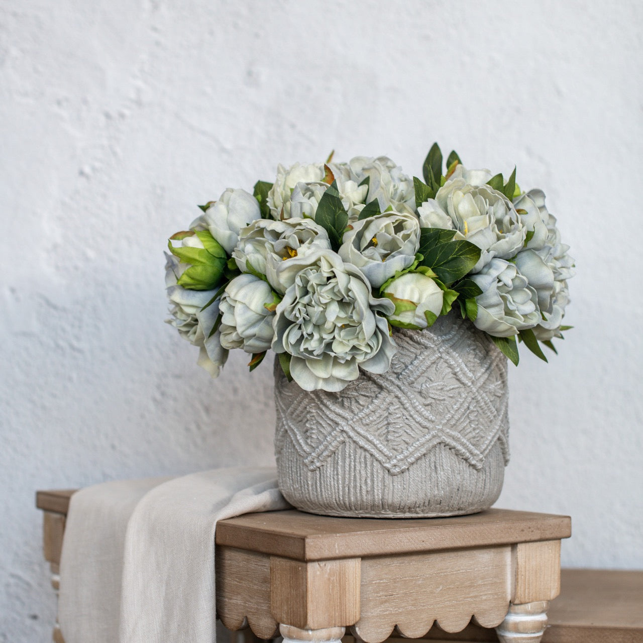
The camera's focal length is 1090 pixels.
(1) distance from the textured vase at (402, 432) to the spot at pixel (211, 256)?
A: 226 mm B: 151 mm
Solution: A
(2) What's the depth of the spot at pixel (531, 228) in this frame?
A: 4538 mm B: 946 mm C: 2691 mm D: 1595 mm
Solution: B
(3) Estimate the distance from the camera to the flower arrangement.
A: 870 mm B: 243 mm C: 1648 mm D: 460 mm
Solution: A
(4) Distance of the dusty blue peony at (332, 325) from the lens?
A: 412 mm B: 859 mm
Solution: B
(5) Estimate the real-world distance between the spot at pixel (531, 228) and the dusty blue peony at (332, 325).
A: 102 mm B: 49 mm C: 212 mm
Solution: C
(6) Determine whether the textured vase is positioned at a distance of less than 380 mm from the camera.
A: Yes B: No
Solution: B
